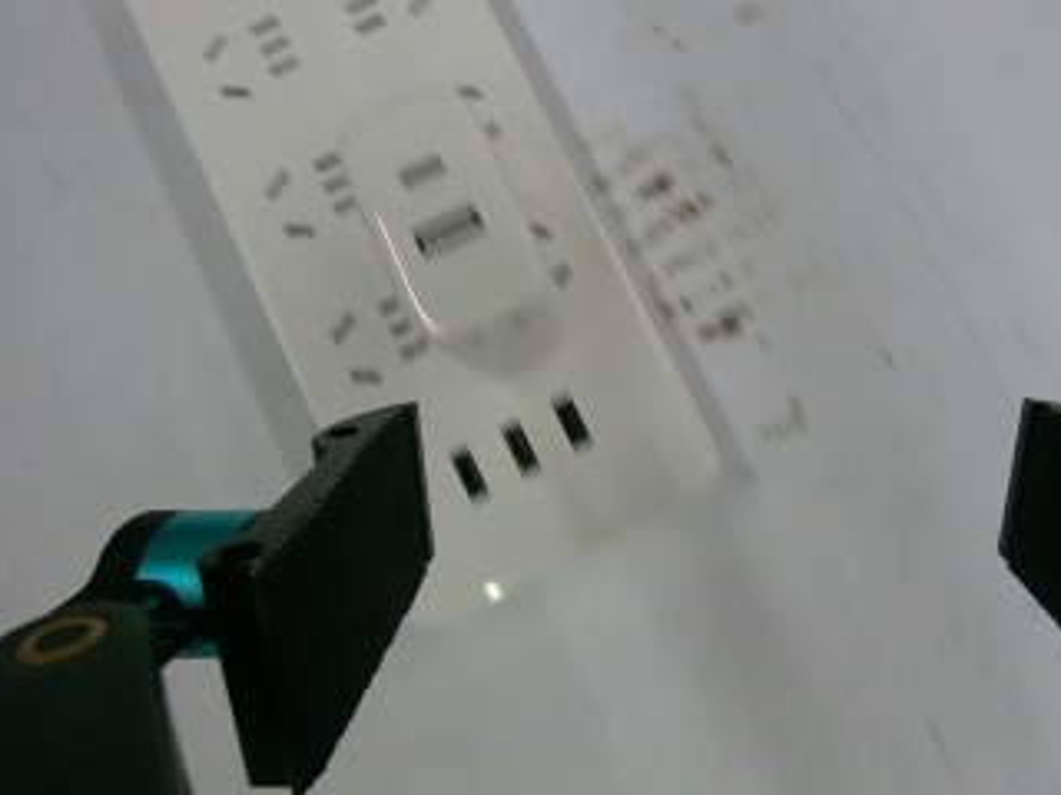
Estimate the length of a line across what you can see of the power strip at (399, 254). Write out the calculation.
Physical span ≈ 8.5 cm
Edge pixels: (272, 321), (572, 166)
Apparent span = sqrt((572 - 272)^2 + (321 - 166)^2) = 338 px
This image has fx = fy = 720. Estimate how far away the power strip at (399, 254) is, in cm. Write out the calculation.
Distance from the camera = focal length * physical span / apparent span = 720 * 8.5 / 338 = 18.1 cm
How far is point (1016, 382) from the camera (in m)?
0.20
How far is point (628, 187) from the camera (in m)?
0.21
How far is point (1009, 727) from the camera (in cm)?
19.4
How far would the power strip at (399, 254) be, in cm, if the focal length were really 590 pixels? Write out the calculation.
Distance from the camera = focal length * physical span / apparent span = 590 * 8.5 / 338 = 14.8 cm
